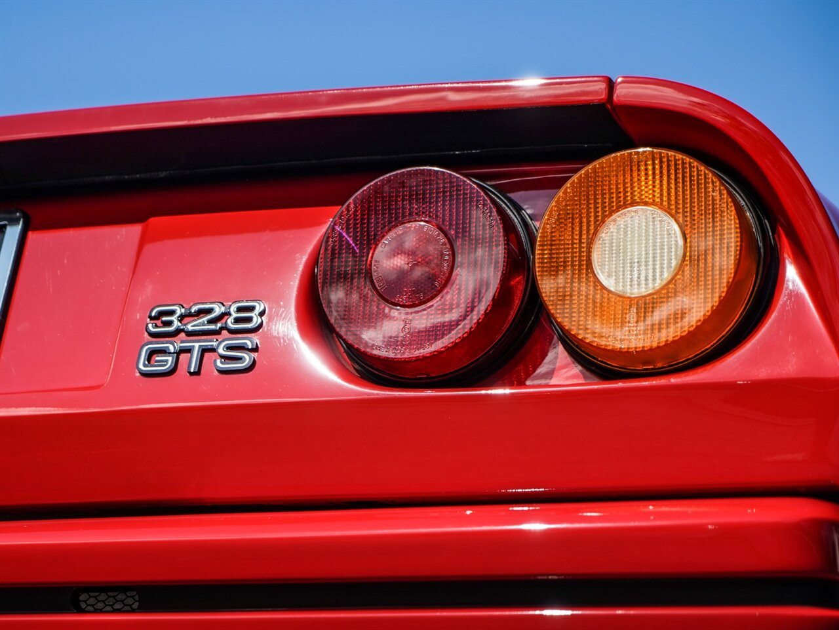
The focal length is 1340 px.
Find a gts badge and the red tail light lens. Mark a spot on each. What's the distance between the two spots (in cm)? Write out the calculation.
Gts badge: pixel (200, 327), depth ≈ 87.6 cm
Red tail light lens: pixel (426, 275), depth ≈ 82.8 cm
Offset in the image plane ≈ 15.0 cm
Depth offset = 87.6 - 82.8 = 4.8 cm
Straight-line distance = sqrt(offset in the image plane^2 + depth offset^2) = sqrt(15.0^2 + 4.8^2) = 15.7 cm
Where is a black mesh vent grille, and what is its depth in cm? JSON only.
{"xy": [109, 602], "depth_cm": 85.4}
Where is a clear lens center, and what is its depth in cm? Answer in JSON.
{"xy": [637, 251], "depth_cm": 79.6}
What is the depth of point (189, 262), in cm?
91.1
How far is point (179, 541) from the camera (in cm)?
82.2
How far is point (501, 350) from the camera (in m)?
0.83
